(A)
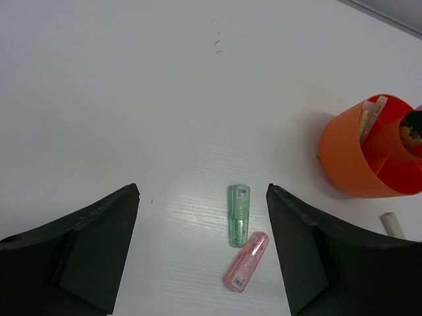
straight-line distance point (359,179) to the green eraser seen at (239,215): 174mm
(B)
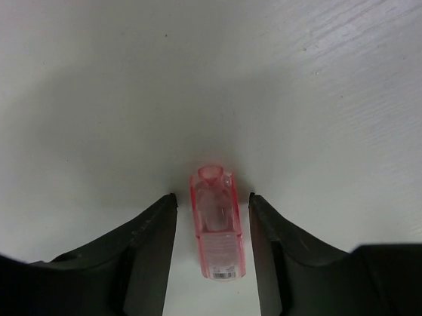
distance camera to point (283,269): 67mm
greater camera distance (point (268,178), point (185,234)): Point (185,234)
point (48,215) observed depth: 152mm
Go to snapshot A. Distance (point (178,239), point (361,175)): 259mm
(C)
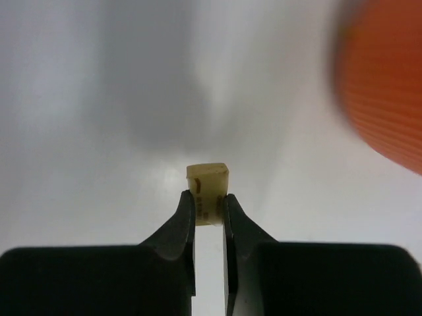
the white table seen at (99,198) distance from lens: 194mm
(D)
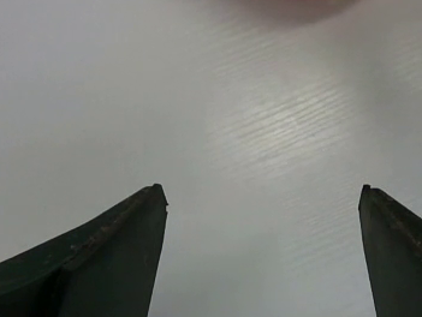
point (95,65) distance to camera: 315mm
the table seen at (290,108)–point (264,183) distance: 53mm
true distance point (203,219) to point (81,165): 84mm
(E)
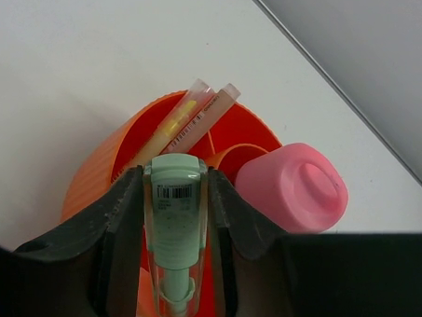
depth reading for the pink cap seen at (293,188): 162mm
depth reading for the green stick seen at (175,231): 151mm
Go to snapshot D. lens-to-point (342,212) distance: 307mm
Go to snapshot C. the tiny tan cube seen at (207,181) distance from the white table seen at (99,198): 106mm
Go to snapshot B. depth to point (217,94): 115mm
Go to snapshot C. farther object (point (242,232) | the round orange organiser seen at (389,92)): The round orange organiser seen at (389,92)
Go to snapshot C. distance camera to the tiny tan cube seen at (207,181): 131mm
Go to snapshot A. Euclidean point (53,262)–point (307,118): 427mm
